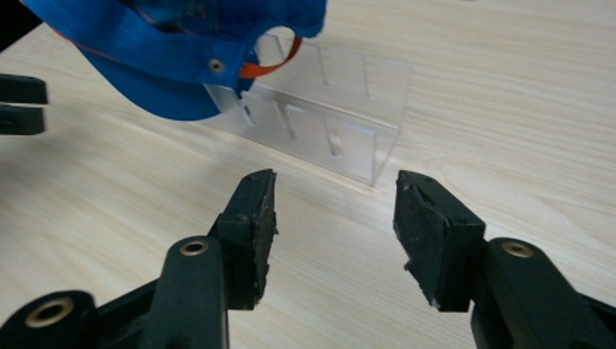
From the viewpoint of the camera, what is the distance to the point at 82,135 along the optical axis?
332 millimetres

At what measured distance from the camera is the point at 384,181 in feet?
0.832

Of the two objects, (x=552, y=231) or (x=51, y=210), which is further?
(x=51, y=210)

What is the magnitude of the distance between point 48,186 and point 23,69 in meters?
0.225

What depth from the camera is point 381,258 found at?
0.734 feet

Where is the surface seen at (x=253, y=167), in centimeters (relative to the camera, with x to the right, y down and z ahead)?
(-4.8, -0.5, 27.9)

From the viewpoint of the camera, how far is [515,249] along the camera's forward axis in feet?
0.222

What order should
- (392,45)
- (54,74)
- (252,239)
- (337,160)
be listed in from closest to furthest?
(252,239), (337,160), (392,45), (54,74)

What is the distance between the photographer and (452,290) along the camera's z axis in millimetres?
75

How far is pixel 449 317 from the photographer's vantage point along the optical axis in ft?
0.653

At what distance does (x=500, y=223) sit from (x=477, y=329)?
18.6cm

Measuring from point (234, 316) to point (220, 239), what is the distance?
168 mm

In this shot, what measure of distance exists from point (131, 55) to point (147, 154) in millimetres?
136

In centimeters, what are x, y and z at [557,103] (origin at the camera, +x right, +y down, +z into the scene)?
(21.5, -6.0, 26.9)

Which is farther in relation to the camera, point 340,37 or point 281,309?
point 340,37

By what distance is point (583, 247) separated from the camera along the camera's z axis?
0.209m

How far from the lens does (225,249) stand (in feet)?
0.240

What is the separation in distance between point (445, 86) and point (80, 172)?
360 mm

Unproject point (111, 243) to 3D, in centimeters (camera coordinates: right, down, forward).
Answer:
(-16.2, 5.7, 25.9)

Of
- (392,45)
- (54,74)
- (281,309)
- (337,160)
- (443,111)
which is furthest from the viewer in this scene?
(54,74)

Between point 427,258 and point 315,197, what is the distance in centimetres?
17.7

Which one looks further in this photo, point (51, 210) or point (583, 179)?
point (51, 210)

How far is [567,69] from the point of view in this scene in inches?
11.29
